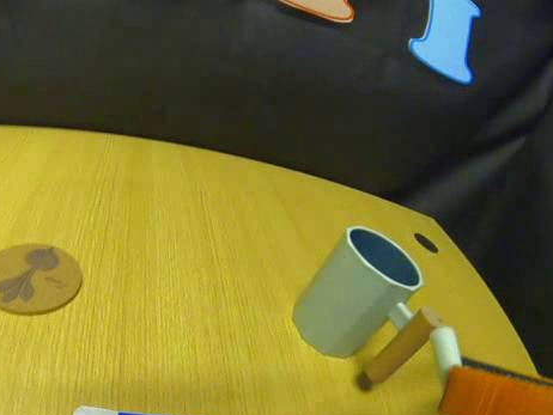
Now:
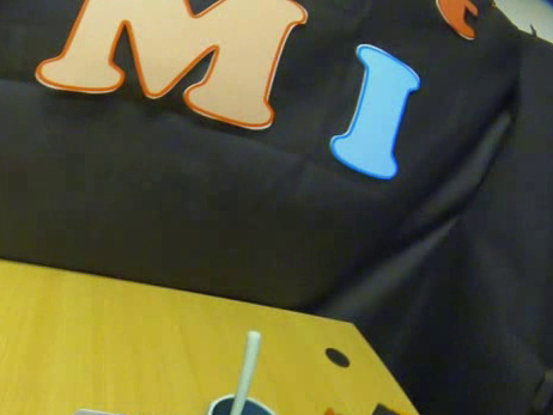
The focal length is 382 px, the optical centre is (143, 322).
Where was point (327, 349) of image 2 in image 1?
[416, 234]
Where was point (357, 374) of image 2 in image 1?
[445, 261]
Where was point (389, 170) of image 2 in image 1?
[465, 76]
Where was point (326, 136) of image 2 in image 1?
[404, 38]
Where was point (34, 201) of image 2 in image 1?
[120, 73]
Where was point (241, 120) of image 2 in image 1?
[324, 12]
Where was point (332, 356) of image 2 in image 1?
[421, 241]
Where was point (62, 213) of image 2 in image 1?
[150, 84]
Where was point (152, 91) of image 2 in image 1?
out of view
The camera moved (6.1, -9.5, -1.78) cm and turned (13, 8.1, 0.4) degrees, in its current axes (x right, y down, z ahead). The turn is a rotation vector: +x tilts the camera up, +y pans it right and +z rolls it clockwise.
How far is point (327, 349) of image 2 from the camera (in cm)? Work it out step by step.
In image 1: (416, 234)
Lens distortion: too large to triangulate
Depth ≈ 64.9 cm
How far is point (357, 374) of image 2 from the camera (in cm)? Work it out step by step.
In image 1: (445, 261)
Lens distortion: too large to triangulate
Depth ≈ 61.1 cm
